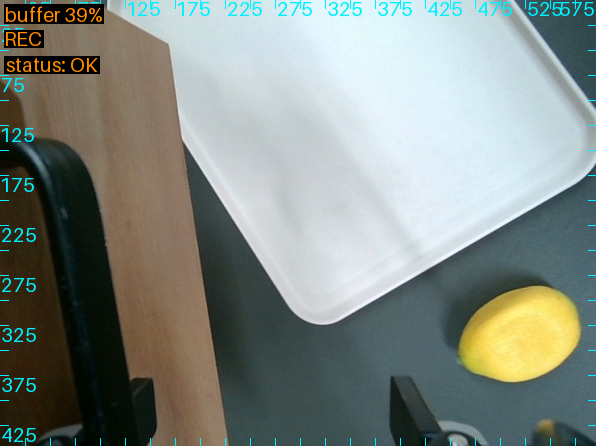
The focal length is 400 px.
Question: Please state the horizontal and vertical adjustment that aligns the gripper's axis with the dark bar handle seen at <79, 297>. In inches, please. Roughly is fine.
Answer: 2 inches left; 2 inches up

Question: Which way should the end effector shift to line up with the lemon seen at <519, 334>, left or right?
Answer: right

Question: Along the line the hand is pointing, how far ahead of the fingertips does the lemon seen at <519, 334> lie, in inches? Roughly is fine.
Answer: 5 inches

